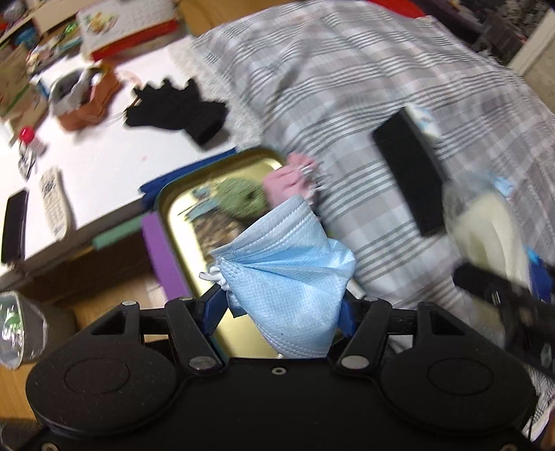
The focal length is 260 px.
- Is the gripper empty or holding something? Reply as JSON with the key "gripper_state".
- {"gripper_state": "holding something"}
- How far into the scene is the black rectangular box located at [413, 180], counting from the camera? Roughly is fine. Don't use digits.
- Twenty-nine centimetres.
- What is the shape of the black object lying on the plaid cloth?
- A long rectangular block
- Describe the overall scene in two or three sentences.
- A black gripper holds a crumpled light blue piece of fabric, seen from above. Beneath it is a gold tray with small soft items, beside a bed or similar surface covered in grey plaid cloth. To the left, a white tabletop holds a black glove-like item, a remote control and other odds and ends.
